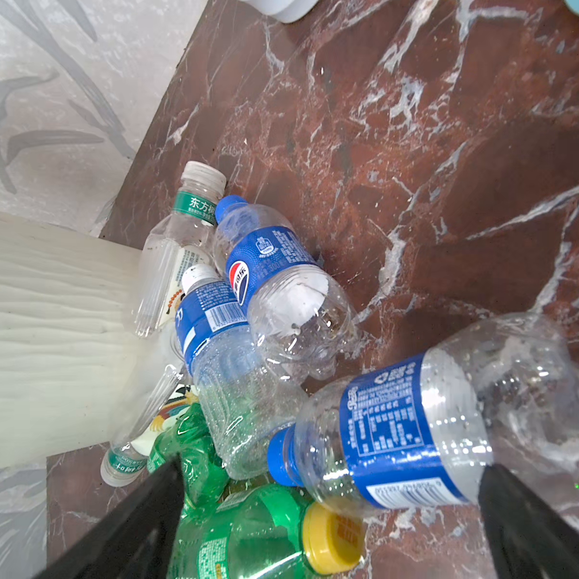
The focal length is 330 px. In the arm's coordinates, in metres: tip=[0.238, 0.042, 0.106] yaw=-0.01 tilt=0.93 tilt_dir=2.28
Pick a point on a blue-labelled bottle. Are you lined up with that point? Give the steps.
Blue-labelled bottle: at (250, 401)
Where the gripper would land if it went straight down: (392, 448)
Gap right in the picture ≈ -0.097 m
Gap up in the picture ≈ 0.008 m
Picture right, in the arm's axes = (cos(yaw), sin(yaw)) = (cos(-0.01), sin(-0.01)) = (1.000, -0.010)
Picture up, in the arm's axes = (-sin(yaw), cos(yaw)) = (0.010, 1.000)
Move = gap right * picture right + gap up * picture up = -0.097 * (1.000, -0.010) + 0.008 * (0.010, 1.000) = (-0.097, 0.009) m
Goal = tip + move = (0.238, 0.042) + (-0.097, 0.009) = (0.141, 0.051) m
Length of the move = sqrt((-0.097)^2 + 0.009^2) = 0.097 m
Lined up (within 0.02 m)? 0.097 >= 0.02, so no
